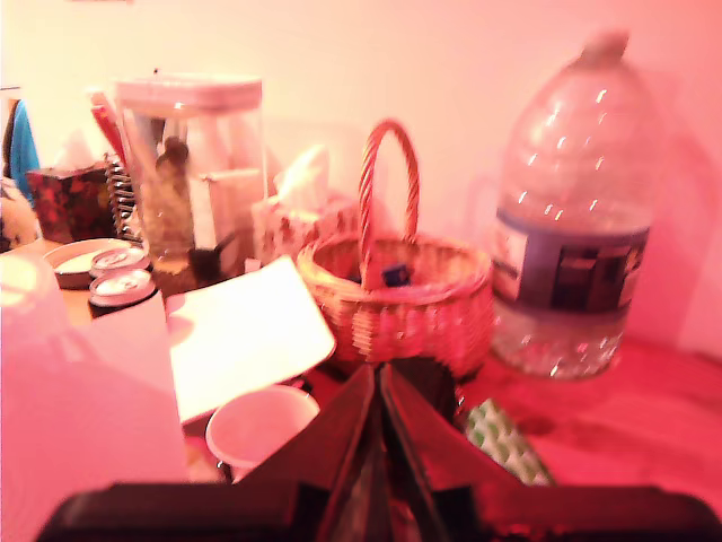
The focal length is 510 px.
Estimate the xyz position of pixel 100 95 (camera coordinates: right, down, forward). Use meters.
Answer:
(-0.387, -0.258, 0.743)

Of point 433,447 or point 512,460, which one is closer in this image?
point 433,447

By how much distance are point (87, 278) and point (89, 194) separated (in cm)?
22.5

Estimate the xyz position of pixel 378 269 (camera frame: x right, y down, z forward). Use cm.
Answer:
(0.9, -0.4, 48.1)

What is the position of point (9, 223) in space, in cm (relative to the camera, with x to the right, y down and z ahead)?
(-80.1, -11.4, 114.2)

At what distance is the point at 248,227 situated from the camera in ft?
2.42

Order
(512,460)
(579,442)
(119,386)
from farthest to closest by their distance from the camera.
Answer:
1. (579,442)
2. (512,460)
3. (119,386)

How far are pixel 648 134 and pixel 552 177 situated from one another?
8.9cm

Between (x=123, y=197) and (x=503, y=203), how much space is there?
2.111 feet

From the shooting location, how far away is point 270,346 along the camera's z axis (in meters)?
0.47

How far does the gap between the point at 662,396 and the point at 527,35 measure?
414mm

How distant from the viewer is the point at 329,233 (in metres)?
0.68

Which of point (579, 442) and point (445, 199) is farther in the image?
point (445, 199)

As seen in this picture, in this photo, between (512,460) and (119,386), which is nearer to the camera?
(119,386)

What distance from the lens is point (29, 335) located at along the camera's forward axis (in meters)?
0.24

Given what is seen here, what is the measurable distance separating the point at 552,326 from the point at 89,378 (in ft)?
1.40

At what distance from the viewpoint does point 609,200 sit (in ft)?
1.57

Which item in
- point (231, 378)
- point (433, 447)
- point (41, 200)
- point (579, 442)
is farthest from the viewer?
point (41, 200)

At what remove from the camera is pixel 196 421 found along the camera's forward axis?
41.3 centimetres

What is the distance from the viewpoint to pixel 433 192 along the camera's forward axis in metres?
0.68

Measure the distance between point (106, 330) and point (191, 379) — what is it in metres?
0.20

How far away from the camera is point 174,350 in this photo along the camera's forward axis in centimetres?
49.7

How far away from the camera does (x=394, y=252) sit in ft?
2.09
